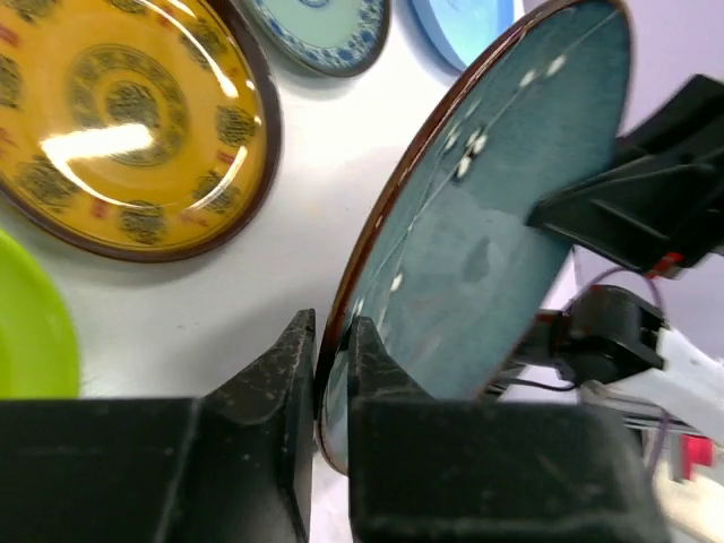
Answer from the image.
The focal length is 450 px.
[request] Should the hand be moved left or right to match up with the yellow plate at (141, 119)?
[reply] Left!
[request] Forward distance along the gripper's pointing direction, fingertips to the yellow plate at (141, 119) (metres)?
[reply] 0.107 m ahead.
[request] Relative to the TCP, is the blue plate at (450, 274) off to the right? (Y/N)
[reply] Y
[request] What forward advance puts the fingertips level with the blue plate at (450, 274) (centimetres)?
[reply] Roughly 4.7 cm ahead of the tips.
